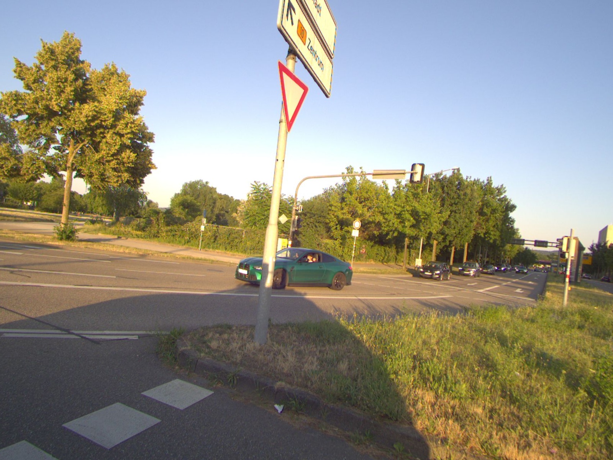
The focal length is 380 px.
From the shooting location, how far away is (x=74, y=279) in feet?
29.3

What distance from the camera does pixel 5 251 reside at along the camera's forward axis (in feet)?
42.6

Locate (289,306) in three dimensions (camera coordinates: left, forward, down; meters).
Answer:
(0.41, 9.01, 1.78)

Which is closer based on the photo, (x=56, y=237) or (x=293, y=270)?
(x=293, y=270)

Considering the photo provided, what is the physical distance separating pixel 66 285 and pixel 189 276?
504cm

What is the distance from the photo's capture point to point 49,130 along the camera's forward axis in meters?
18.3

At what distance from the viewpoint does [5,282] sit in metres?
7.44

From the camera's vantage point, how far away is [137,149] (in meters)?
21.7

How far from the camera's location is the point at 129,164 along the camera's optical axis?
1926cm

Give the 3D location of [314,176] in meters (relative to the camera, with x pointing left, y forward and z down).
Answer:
(-0.44, 21.85, -2.93)

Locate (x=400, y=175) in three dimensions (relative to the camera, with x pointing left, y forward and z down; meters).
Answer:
(-4.75, 19.53, -2.62)

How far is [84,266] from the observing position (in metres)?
11.7

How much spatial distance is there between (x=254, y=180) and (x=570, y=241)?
22.7m

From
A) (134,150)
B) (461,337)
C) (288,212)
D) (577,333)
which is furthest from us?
(288,212)

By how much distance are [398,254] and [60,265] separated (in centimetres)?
4180

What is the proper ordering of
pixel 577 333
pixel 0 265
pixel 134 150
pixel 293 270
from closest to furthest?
pixel 577 333 < pixel 0 265 < pixel 293 270 < pixel 134 150

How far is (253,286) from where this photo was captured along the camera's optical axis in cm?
1229

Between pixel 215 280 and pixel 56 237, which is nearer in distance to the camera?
pixel 215 280

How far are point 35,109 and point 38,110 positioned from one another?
143 centimetres

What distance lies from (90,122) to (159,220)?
52.8 feet

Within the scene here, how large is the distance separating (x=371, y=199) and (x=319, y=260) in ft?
66.9

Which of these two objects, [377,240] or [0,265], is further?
[377,240]

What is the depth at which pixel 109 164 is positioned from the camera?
723 inches
